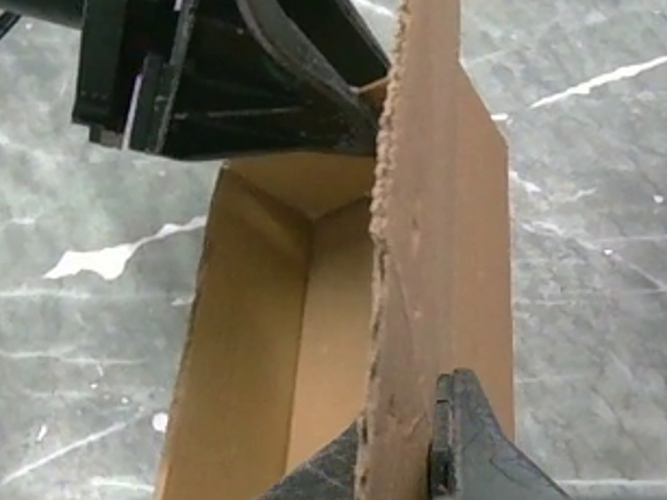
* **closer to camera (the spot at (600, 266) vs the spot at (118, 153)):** the spot at (600, 266)
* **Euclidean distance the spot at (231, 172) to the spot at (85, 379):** 4.1 in
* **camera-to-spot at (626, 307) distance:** 13.2 in
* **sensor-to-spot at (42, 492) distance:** 13.4 in
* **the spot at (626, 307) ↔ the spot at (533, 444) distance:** 2.8 in
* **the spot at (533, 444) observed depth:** 12.4 in
